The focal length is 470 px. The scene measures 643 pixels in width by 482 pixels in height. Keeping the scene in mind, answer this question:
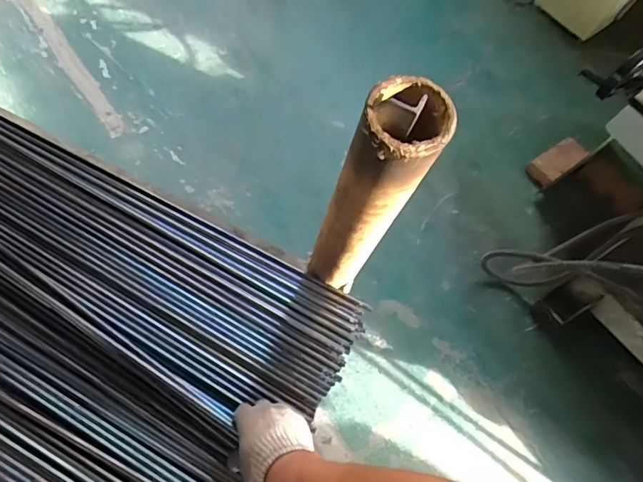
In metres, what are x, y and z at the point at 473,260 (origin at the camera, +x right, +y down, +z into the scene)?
(0.515, 0.067, 1.641)

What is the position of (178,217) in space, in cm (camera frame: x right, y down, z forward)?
(-27.0, -4.3, 85.8)

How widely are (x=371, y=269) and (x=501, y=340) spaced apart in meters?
0.467

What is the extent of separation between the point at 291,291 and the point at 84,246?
1.253 ft

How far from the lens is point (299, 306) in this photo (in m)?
0.822

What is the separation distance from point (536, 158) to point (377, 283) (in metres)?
0.886

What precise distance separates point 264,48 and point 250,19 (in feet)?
0.522

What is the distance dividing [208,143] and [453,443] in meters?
1.280

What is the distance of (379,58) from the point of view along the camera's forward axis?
6.695ft

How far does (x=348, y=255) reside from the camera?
0.697m

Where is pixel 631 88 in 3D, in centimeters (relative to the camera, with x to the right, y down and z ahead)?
(84.1, -41.5, 134.5)

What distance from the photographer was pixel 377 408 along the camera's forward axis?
1.345 metres

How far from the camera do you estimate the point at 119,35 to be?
6.152 ft

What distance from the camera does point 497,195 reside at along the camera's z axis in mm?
1793

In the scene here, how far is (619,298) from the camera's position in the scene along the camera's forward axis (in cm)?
143.7

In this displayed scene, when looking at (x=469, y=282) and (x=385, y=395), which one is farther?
(x=469, y=282)

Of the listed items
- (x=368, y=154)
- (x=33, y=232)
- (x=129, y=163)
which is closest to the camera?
(x=368, y=154)

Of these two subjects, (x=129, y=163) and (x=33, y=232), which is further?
(x=129, y=163)

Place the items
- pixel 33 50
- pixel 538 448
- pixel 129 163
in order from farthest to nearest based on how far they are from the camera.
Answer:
pixel 33 50, pixel 129 163, pixel 538 448

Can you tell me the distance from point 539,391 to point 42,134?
59.33 inches

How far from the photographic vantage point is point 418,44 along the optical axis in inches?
80.79

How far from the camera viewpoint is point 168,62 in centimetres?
186.1
